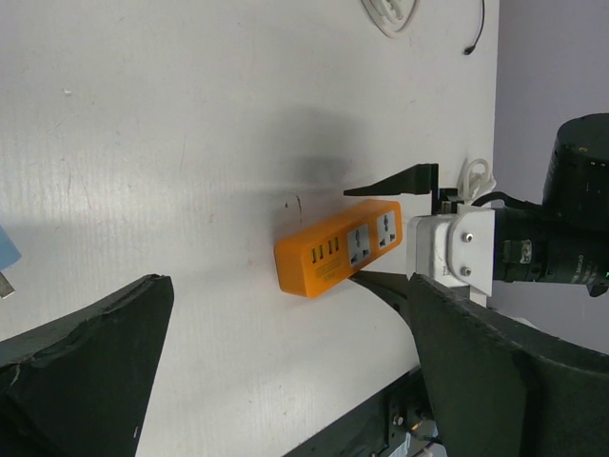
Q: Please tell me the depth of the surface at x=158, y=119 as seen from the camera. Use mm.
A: 273 millimeters
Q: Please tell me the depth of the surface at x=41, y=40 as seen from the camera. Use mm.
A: 217 millimeters
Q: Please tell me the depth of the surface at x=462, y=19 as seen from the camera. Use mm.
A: 646 millimeters
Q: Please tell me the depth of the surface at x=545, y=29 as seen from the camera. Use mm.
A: 712 millimeters
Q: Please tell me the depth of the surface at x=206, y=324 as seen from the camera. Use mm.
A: 313 millimeters
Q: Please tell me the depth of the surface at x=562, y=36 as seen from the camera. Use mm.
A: 699 millimeters
